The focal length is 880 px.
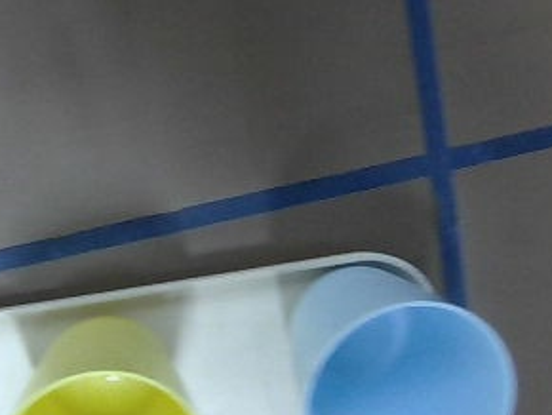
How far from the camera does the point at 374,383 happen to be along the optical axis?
38.7cm

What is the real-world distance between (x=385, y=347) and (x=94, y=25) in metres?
0.18

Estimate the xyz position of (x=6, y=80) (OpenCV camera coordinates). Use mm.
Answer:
(-111, -52, 355)

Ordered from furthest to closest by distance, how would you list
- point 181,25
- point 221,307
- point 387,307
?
point 221,307 → point 181,25 → point 387,307

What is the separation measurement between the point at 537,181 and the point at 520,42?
6.3 cm

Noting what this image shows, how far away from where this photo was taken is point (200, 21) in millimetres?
364

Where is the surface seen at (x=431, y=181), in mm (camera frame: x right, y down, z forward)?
(68, -12, 399)

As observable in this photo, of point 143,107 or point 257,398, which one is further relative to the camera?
point 257,398

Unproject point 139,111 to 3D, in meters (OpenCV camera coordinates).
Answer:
(-0.057, -0.041, 0.368)

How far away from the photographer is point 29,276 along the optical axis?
37.5 cm

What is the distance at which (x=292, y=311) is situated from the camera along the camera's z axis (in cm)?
39.4

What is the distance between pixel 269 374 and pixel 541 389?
13.2cm

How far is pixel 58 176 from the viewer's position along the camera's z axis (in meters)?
0.37

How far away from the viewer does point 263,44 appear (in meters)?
0.37

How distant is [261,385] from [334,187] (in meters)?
0.10

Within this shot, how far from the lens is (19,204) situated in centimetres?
36.7

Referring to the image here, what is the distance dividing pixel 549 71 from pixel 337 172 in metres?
0.10

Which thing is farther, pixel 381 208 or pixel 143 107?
pixel 381 208

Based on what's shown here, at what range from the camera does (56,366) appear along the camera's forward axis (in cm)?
32.3

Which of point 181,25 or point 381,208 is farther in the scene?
point 381,208

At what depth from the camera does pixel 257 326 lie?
1.291ft

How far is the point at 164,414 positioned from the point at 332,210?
0.372 ft

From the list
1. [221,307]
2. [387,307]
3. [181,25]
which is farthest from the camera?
[221,307]
